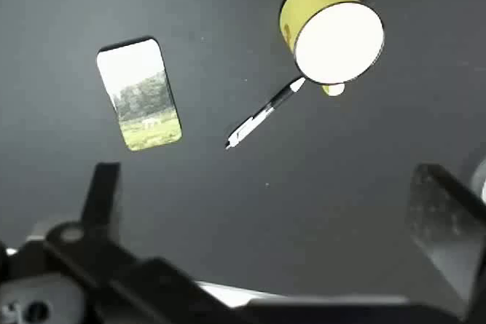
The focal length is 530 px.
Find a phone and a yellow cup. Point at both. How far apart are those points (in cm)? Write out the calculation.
Phone: at (131, 66), depth ≈ 64.3 cm
Yellow cup: at (328, 25), depth ≈ 54.4 cm
Gap across the image ≈ 21.0 cm
Depth gap = 64.3 − 54.4 = 9.9 cm
Total distance = √(gap across the image² + depth gap²) = √(21.0² + 9.9²) = 23.2 cm
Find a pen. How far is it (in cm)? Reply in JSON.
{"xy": [286, 92], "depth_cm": 68.3}
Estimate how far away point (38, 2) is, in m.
0.60
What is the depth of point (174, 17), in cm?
62.3
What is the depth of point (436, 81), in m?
0.70
